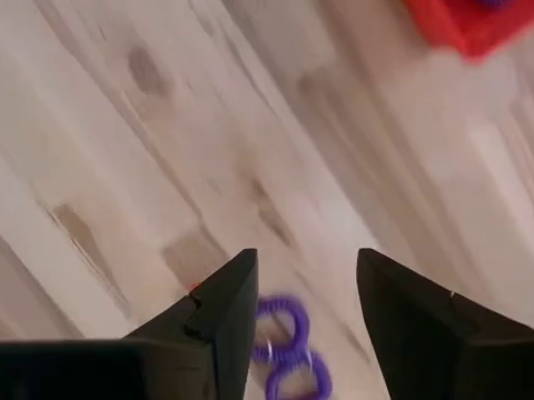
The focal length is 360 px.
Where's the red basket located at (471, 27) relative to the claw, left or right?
right
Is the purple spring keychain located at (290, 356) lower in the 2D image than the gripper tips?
yes
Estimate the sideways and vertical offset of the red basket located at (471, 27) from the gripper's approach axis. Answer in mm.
right by 81 and up by 74
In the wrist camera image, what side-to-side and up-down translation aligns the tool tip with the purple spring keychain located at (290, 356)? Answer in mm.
left by 1 and down by 143
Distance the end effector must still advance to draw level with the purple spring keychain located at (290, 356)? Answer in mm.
113
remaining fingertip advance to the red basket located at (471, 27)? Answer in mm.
93
